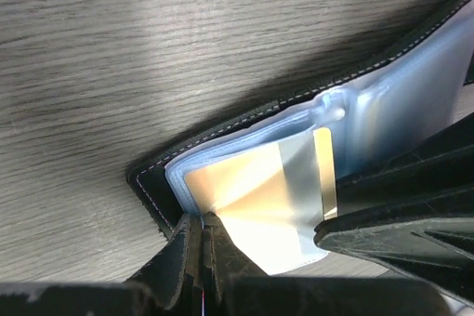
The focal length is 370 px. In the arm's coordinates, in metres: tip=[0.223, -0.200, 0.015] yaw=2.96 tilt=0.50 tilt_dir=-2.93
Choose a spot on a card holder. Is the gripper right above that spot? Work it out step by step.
Card holder: at (380, 107)
Spot straight below the gripper: (194, 210)
Error right in the picture ~ 0.076 m
Error up in the picture ~ 0.037 m
Picture right, in the arm's axes = (cos(yaw), sin(yaw)) = (cos(2.96), sin(2.96)) = (-0.984, 0.181)
Picture up, in the arm's axes = (-sin(yaw), cos(yaw)) = (-0.181, -0.984)
Move = error right * picture right + error up * picture up = 0.076 * (-0.984, 0.181) + 0.037 * (-0.181, -0.984) = (-0.081, -0.023) m
Goal = tip + move = (0.223, -0.200) + (-0.081, -0.023) = (0.142, -0.223) m
Length of the move = sqrt((-0.081)**2 + (-0.023)**2) = 0.084 m
Lined up (within 0.02 m)? 0.084 >= 0.02, so no
